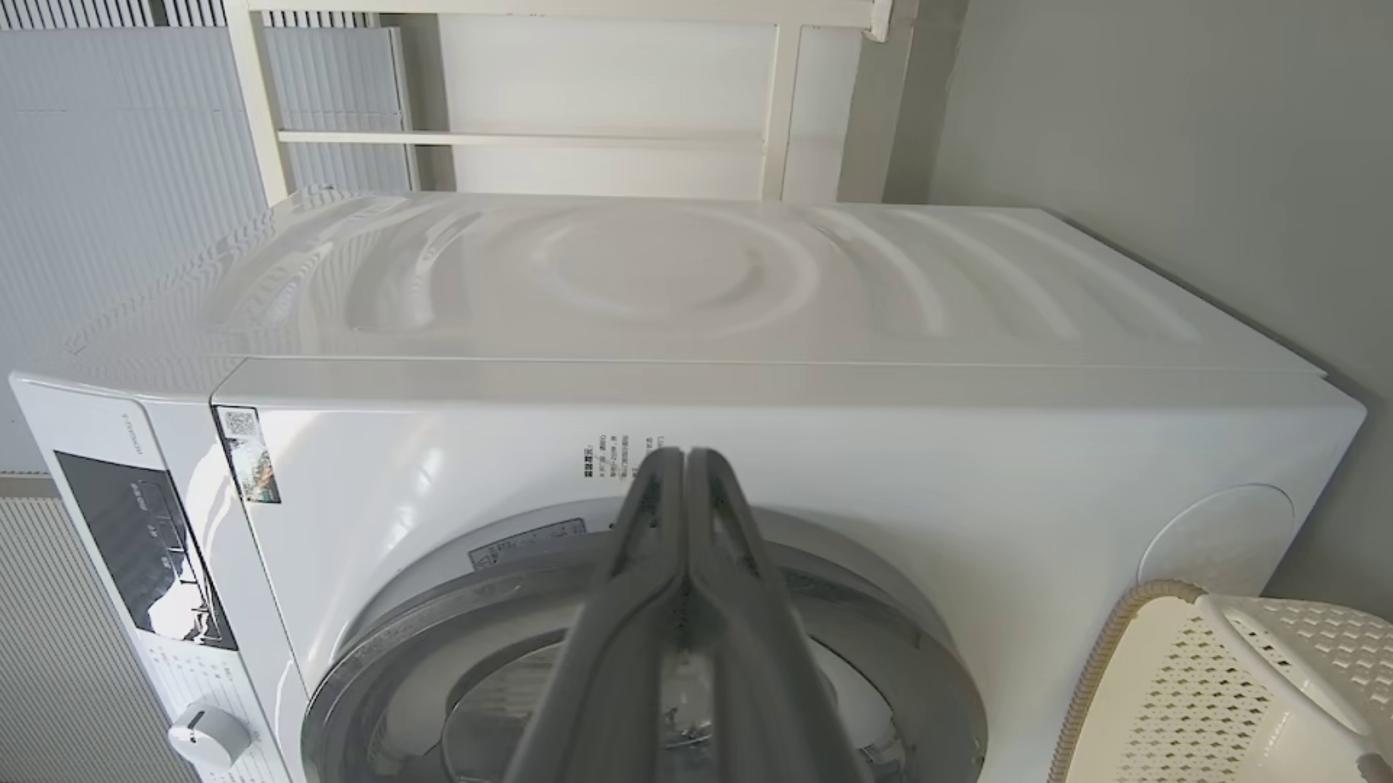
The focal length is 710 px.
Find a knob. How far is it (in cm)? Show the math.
Position in the image: (208, 734)
Edges: (183, 713), (236, 760)
Apparent size = sqrt((236 - 183)^2 + (760 - 713)^2) = 71 px
True size: about 4.7 cm
Distance = focal length * true size / apparent size = 710 * 4.7 / 71 = 47.0 cm
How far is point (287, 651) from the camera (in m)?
0.433
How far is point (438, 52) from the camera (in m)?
1.026
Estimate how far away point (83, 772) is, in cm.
163.9
